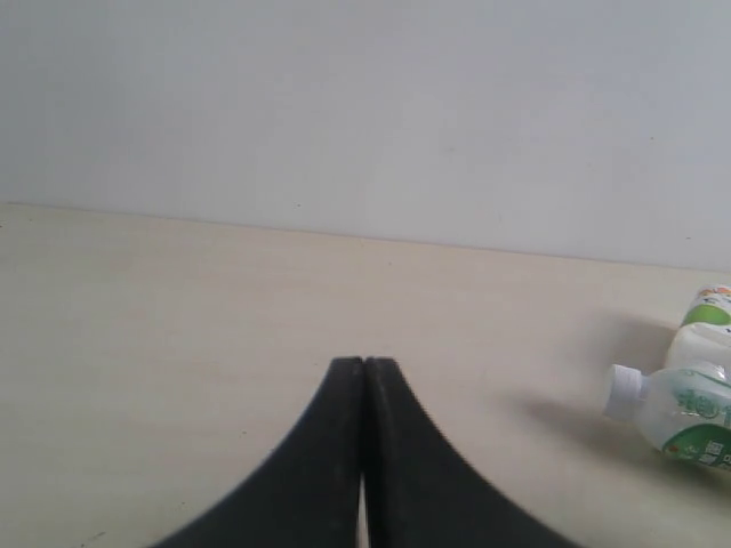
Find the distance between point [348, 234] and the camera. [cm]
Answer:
72.9 cm.
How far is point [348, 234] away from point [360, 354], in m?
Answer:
0.262 m.
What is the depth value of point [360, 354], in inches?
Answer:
19.3 in.
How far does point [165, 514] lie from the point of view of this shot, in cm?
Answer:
33.0 cm.
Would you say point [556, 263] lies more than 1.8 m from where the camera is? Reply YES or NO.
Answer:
NO.
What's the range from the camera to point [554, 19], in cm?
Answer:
61.3 cm.
